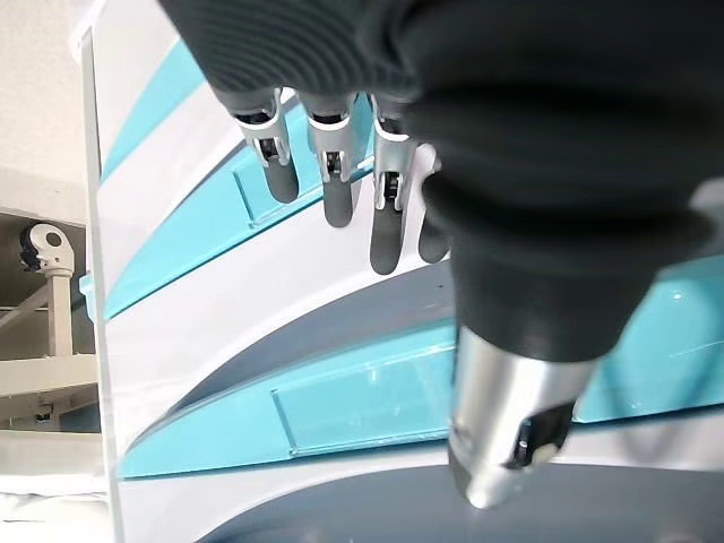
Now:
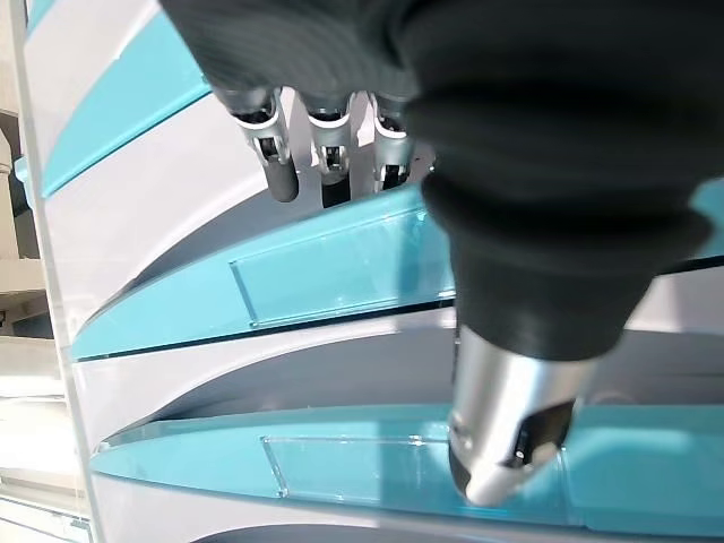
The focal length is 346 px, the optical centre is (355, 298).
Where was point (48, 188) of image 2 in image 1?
[109, 313]
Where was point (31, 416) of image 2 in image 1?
[68, 517]
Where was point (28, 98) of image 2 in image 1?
[98, 235]
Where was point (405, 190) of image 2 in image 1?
[438, 331]
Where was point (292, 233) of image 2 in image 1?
[330, 367]
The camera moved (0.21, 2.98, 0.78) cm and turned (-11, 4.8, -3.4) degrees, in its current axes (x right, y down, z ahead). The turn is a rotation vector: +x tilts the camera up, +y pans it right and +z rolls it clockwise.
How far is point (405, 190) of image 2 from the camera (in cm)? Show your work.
Match in image 1: (438, 331)
Lens distortion: small
Corrected for the turn = (438, 331) rotated by (11, -4.8, 3.4) degrees = (408, 268)
Parallax in y = 268 − 190 = 78 px
Pixels from centre = 268 − 298 = -30 px
Depth = (focal length × move down − pixels from centre × move ahead) ÷ parallax = (346 × 2.98 − (-30) × 0.78) ÷ 78 = (1031.08 − (-23.4)) ÷ 78 = 1054.48 ÷ 78 = 13.5 cm
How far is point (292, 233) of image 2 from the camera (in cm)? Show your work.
Match in image 1: (330, 367)
Lens distortion: small
Corrected for the turn = (330, 367) rotated by (11, -4.8, 3.4) degrees = (299, 298)
Parallax in y = 298 − 233 = 65 px
Pixels from centre = 298 − 298 = 0 px
Depth = (focal length × move down − pixels from centre × move ahead) ÷ parallax = (346 × 2.98 − 0 × 0.78) ÷ 65 = (1031.08 − 0) ÷ 65 = 1031.08 ÷ 65 = 15.9 cm
